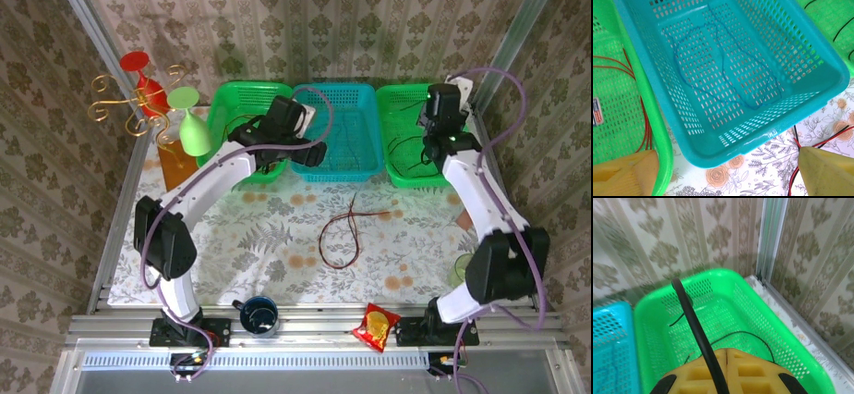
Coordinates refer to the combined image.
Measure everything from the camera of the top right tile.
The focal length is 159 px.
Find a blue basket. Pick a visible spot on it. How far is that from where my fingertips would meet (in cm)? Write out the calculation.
Where the fingertips would meet: pixel (728, 156), depth ≈ 9.4 cm
Blue basket: pixel (764, 122), depth ≈ 22.7 cm
Ahead = object depth - fingertip depth = 22.7 - 9.4 = 13.3 cm
Right of the fingertips ≈ 5.5 cm
Down from the fingertips ≈ 0.0 cm
Distance = √(ahead² + right² + down²) = √(13.3² + 5.5² + 0.0²) = 14.4 cm
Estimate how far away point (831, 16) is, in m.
0.387
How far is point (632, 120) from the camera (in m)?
0.296
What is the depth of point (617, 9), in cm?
24.1
